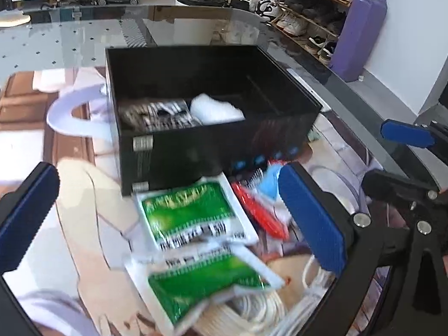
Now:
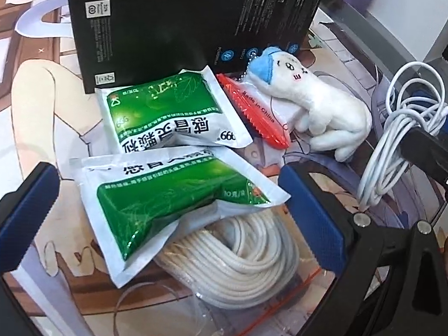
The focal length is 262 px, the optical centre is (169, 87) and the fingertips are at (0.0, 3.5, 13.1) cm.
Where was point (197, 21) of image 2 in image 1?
[219, 146]
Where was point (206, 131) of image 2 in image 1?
[224, 232]
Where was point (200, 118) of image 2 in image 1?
[219, 223]
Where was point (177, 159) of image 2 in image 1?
[204, 254]
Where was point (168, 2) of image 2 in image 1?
[198, 137]
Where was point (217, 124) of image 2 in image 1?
[232, 227]
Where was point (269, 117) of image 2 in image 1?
[272, 216]
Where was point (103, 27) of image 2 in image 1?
[145, 154]
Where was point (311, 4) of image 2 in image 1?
[312, 118]
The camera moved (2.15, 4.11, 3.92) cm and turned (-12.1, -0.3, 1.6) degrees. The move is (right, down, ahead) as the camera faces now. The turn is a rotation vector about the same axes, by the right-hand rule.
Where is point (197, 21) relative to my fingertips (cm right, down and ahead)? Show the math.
Match in image 1: (219, 146)
Lens distortion: small
Corrected for the turn = (219, 146) rotated by (12.1, 0.3, -1.6) degrees = (220, 88)
Shift in y = 88 - 21 = 67 px
Pixels from centre = 88 - 87 = 1 px
Depth = (focal length × move down - pixels from centre × move ahead) / shift = (262 × 4.11 - 1 × 3.92) / 67 = (1076.82 - 3.92) / 67 = 1072.9 / 67 = 16.0 cm
Right of the camera ≈ 1.8 cm
Down from the camera ≈ -4.2 cm
Offset = (right, down, depth) - fingertips = (1.8, -4.2, 16.0) - (0.0, 3.5, 13.1) = (1.8, -7.7, 2.9) cm
Between the fingers? no
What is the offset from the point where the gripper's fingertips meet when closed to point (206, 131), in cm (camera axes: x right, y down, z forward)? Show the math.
Match in image 1: (224, 232)
Lens distortion: too large to triangulate
Depth ≈ 14.0 cm
Right of the camera = (x - centre x) × depth / focal length = (206 - 169) × 14.0 / 262 = 2.0 cm
Down from the camera = (y - centre y) × depth / focal length = (131 - 87) × 14.0 / 262 = 2.4 cm
Offset = (right, down, depth) - fingertips = (2.0, 2.4, 14.0) - (0.0, 3.5, 13.1) = (2.0, -1.1, 0.9) cm
Between the fingers? maybe
